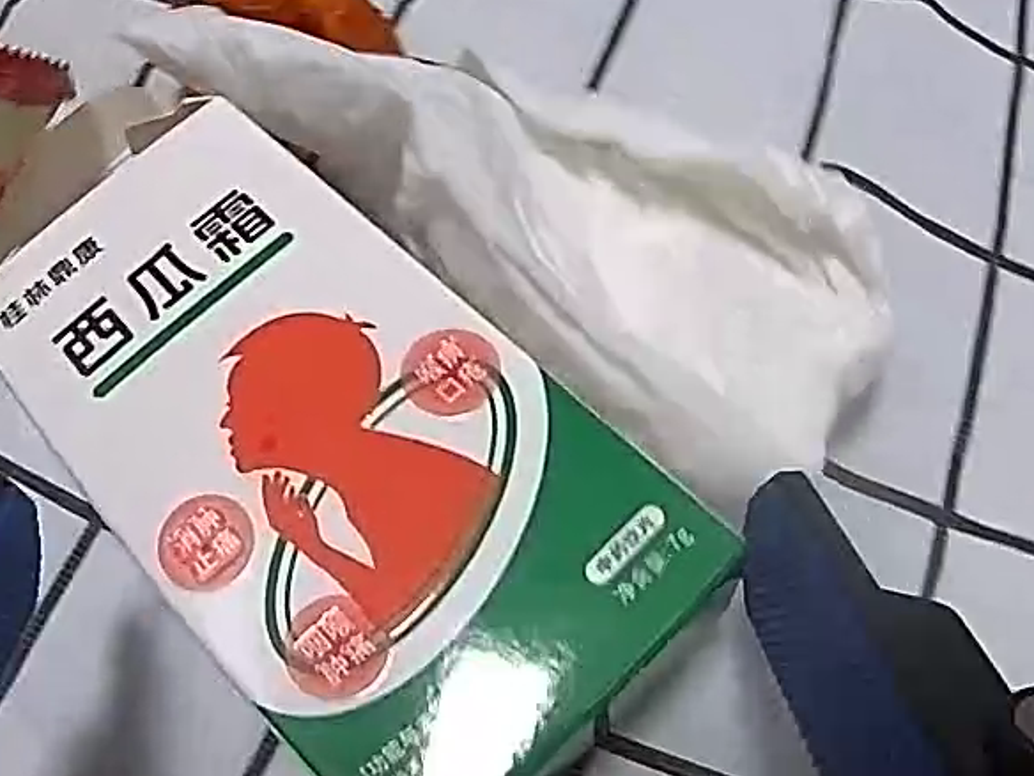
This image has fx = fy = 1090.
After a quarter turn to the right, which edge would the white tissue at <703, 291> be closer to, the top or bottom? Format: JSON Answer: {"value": "bottom"}
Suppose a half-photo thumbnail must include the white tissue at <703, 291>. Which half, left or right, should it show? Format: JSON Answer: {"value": "right"}
